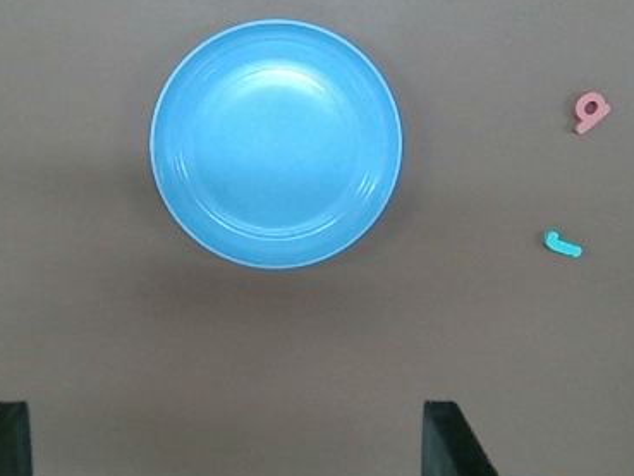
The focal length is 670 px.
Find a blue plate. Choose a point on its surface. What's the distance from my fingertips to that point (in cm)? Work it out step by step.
Where the fingertips would meet: at (228, 415), depth ≈ 16.4 cm
Blue plate: at (277, 129), depth ≈ 53.8 cm
Ahead = object depth - fingertip depth = 53.8 - 16.4 = 37.4 cm
Right of the fingertips ≈ 1.6 cm
Down from the fingertips ≈ -9.0 cm
Total distance = √(ahead² + right² + down²) = √(37.4² + 1.6² + (-9.0)²) = 38.5 cm
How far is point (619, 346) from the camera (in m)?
0.576
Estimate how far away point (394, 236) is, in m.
0.559
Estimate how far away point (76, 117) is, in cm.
54.1
